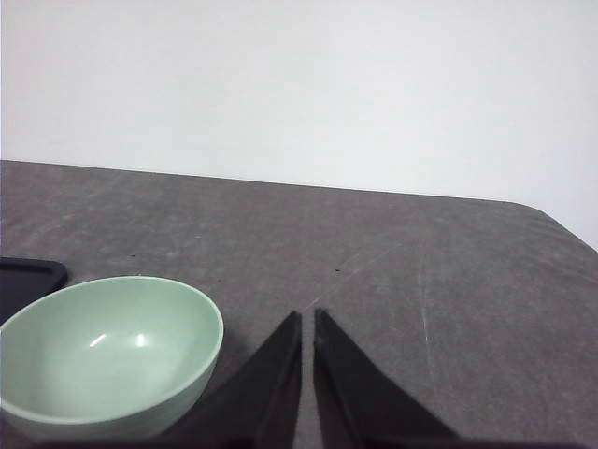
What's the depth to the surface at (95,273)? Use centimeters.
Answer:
Approx. 42.6 cm
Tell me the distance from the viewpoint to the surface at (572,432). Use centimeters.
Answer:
Approx. 30.0 cm
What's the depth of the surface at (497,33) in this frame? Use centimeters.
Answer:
Approx. 63.0 cm
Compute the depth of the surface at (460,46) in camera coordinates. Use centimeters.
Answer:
Approx. 63.8 cm
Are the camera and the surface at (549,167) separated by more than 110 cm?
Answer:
No
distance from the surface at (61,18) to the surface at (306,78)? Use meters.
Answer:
Approx. 0.373 m
